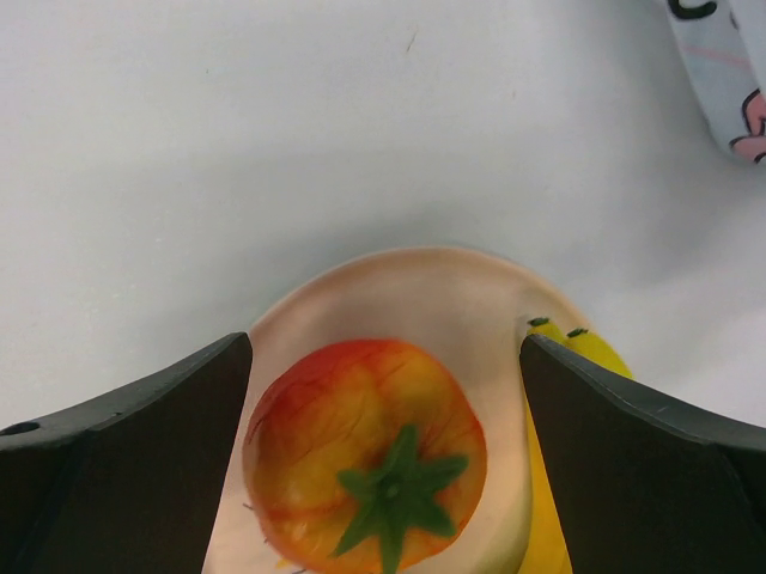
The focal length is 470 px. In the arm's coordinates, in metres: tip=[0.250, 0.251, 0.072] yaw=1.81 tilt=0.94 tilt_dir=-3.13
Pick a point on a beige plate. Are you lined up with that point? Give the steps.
Beige plate: at (459, 304)
Going straight down, the gripper lands at: (381, 337)
Offset right in the picture ≈ 0.048 m
Offset up in the picture ≈ 0.009 m
Picture right, in the arm's axes = (cos(yaw), sin(yaw)) = (cos(1.81), sin(1.81)) = (-0.237, 0.972)
Picture up, in the arm's axes = (-sin(yaw), cos(yaw)) = (-0.972, -0.237)
Move = offset right × picture right + offset up × picture up = 0.048 × (-0.237, 0.972) + 0.009 × (-0.972, -0.237) = (-0.020, 0.045) m
Goal = tip + move = (0.250, 0.251) + (-0.020, 0.045) = (0.230, 0.296) m
Length of the move = √((-0.020)² + 0.045²) = 0.049 m
Lined up (within 0.02 m)? 0.049 ≥ 0.02, so no
